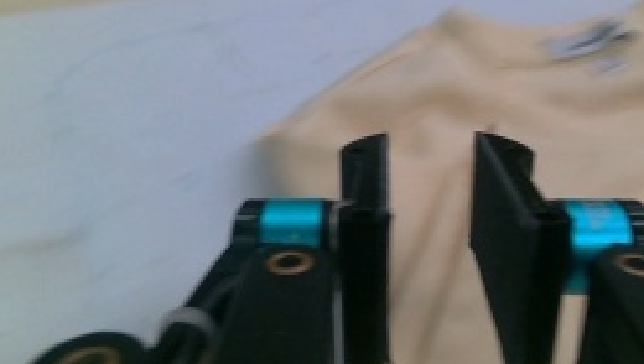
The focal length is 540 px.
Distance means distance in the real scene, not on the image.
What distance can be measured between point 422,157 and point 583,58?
112 mm

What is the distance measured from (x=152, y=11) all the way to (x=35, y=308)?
0.488 ft

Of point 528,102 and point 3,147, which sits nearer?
point 3,147

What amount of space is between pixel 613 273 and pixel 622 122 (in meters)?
0.193

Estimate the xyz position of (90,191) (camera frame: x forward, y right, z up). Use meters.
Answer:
(0.197, -0.080, -0.003)

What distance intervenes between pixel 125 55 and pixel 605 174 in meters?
0.208

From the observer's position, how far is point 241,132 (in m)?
0.217

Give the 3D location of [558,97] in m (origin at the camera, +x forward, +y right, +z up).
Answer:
(0.234, 0.108, 0.039)

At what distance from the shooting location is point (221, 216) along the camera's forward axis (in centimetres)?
19.3

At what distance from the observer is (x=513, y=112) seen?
0.737 ft

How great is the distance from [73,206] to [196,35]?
0.100m

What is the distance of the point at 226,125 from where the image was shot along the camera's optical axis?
8.63 inches

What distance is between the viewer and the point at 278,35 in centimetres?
25.6

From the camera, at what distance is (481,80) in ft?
0.741

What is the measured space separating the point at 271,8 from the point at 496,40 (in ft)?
0.370

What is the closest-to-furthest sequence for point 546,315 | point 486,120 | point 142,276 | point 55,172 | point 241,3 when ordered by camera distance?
point 546,315, point 142,276, point 55,172, point 486,120, point 241,3

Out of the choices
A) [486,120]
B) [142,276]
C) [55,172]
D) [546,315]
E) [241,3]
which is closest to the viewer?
[546,315]

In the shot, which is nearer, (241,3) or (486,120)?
(486,120)

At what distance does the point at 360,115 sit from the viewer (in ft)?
0.691

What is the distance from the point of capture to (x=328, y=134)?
20.4cm

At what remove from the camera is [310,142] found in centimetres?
20.0

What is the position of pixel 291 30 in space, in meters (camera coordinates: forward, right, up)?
(0.259, -0.014, 0.072)

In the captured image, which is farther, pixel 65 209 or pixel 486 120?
pixel 486 120
